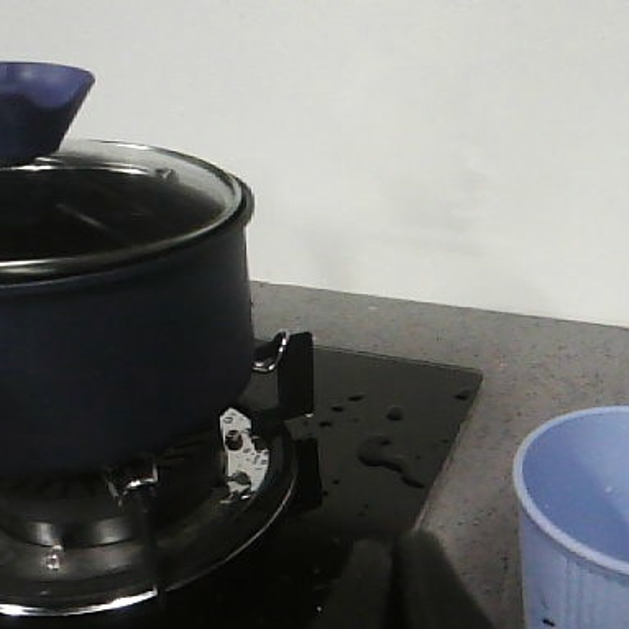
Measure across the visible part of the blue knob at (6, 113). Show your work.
True size ≈ 4.2 cm
Opposite edges: (6, 63), (6, 160)
Apparent size = 160 - 63 = 97 px
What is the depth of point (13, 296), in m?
0.271
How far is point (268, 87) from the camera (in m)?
0.565
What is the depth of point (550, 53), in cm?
50.7
